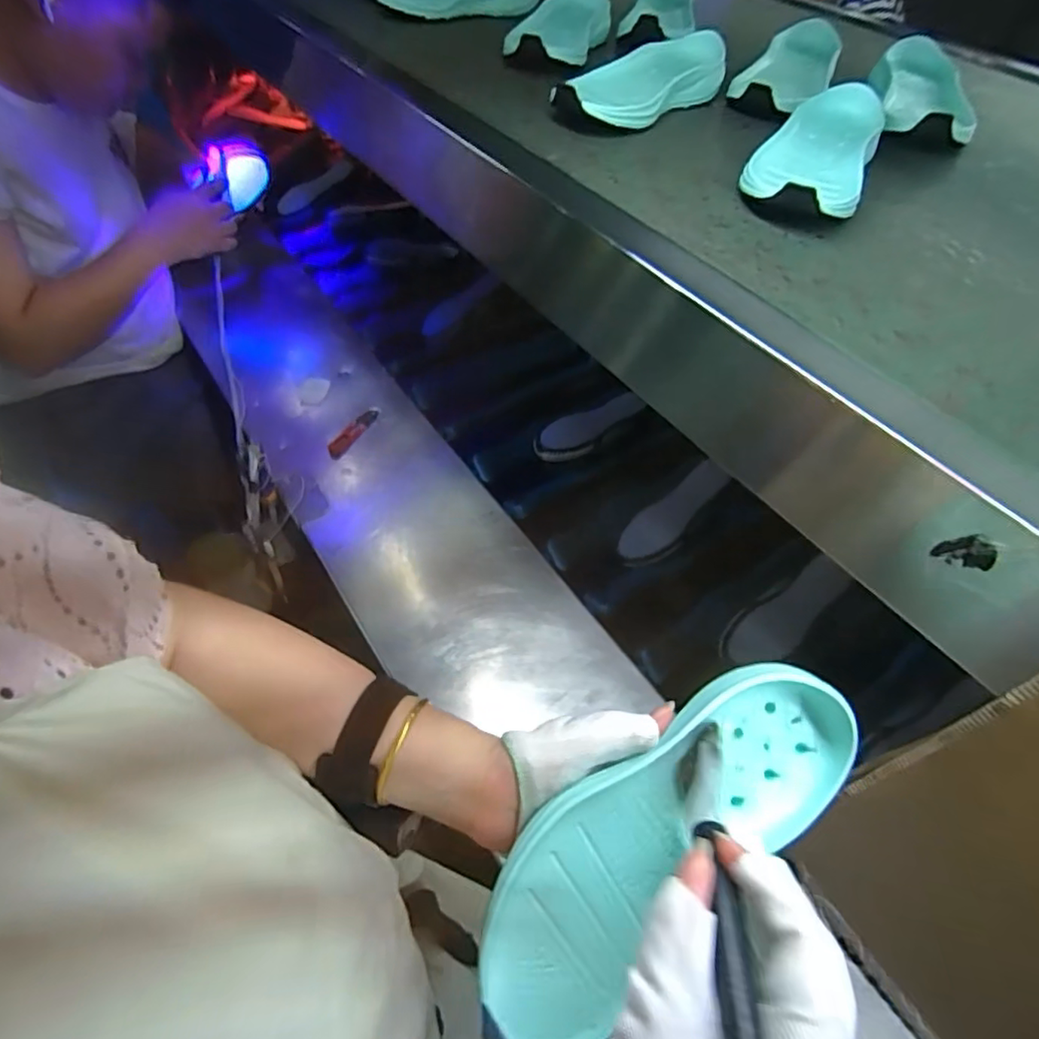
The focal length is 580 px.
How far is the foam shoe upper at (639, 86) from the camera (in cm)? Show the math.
Opposite edges: (557, 107), (721, 37)
Physical size: about 17.4 cm
Size in the image = sqrt((721 - 557)^2 + (107 - 37)^2) = 178 px
Depth = focal length * physical size / size in the image = 580 * 17.4 / 178 = 56.7 cm
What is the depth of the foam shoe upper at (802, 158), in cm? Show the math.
Opposite edges: (863, 83), (821, 213)
Physical size: about 11.4 cm
Size in the image = sqrt((863 - 821)^2 + (213 - 83)^2) = 137 px
Depth = focal length * physical size / size in the image = 580 * 11.4 / 137 = 48.3 cm
